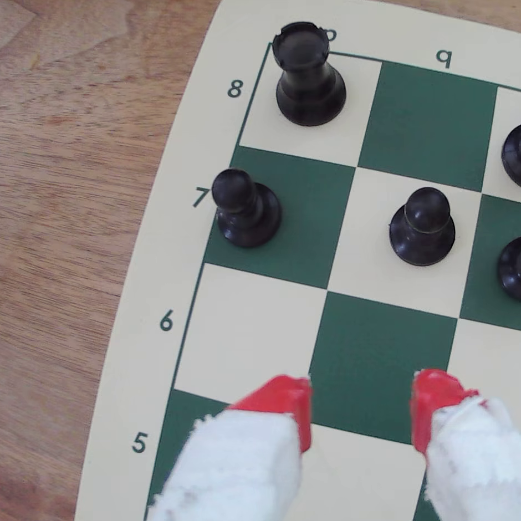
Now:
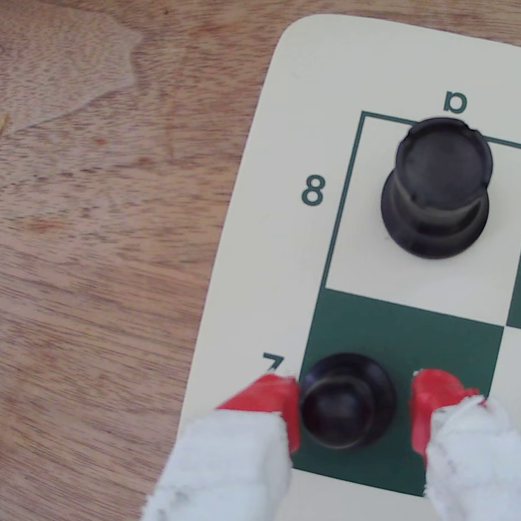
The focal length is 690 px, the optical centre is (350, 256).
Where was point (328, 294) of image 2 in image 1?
[241, 149]
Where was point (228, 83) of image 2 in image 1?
[186, 30]
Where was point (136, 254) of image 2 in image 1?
[120, 133]
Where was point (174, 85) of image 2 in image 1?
[152, 32]
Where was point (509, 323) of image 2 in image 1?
[359, 165]
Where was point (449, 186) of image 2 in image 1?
[303, 55]
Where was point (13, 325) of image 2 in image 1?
[30, 185]
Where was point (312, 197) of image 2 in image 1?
[234, 92]
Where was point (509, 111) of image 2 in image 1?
[364, 39]
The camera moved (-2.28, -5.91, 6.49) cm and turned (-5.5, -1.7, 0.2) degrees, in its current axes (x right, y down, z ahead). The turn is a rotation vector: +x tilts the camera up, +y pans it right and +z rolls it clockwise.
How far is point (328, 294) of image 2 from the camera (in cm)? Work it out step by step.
Match in image 1: (241, 149)
Lens distortion: small
With the camera's turn undone = (241, 149) rotated by (5.5, 1.7, -0.2) degrees = (259, 81)
Shift in y = 81 - 294 = -213 px
Pixels from centre = 81 - 256 = -175 px
Depth = (focal length * move down - pixels from centre * move ahead) / shift = (690 * (-5.91) - (-175) * 6.49) / (-213) = (-4077.9 - (-1135.75)) / (-213) = -2942.15 / (-213) = 13.8 cm
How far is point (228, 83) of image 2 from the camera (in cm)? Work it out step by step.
Match in image 1: (186, 30)
Lens distortion: too large to triangulate
Depth by eye ≈ 14.4 cm
